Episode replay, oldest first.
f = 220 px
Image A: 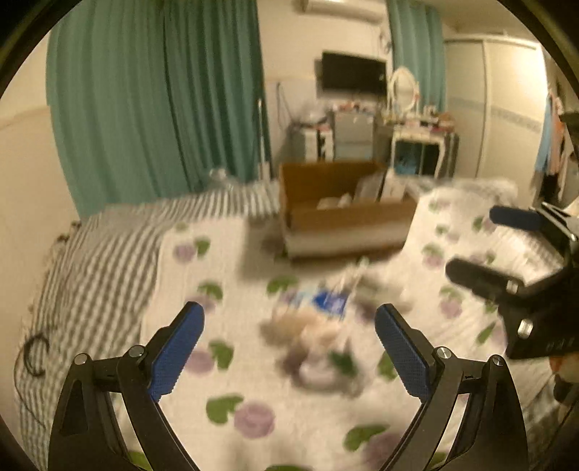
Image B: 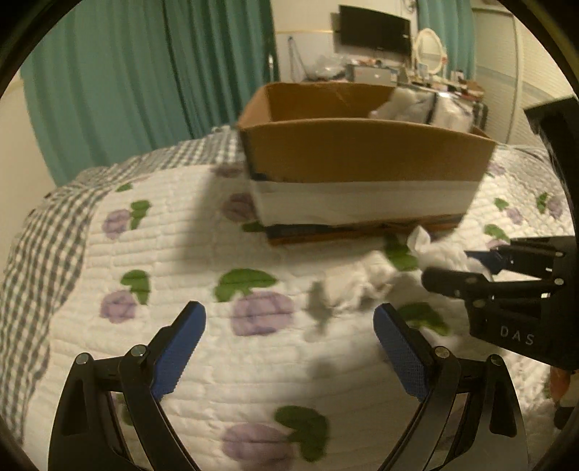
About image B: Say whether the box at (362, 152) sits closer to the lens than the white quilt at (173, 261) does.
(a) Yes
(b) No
a
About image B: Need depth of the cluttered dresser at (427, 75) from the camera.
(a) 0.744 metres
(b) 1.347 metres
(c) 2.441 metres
b
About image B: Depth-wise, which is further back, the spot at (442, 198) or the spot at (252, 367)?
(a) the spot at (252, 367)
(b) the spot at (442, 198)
b
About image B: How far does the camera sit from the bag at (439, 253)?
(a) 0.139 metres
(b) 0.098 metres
a
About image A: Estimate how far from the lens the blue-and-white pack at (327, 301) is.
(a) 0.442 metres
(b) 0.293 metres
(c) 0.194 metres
b
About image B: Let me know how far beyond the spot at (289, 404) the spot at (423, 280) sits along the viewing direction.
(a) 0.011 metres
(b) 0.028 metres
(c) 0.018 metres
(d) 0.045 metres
b
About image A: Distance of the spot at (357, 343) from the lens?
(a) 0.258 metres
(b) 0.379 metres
a
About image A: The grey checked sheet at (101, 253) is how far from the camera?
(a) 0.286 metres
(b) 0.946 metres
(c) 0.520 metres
a
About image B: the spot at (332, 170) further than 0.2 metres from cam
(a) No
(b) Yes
a
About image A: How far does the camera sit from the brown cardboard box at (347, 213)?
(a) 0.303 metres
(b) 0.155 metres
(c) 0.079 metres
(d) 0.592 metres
a
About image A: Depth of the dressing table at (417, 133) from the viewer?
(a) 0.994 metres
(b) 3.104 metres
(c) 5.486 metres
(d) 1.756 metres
d
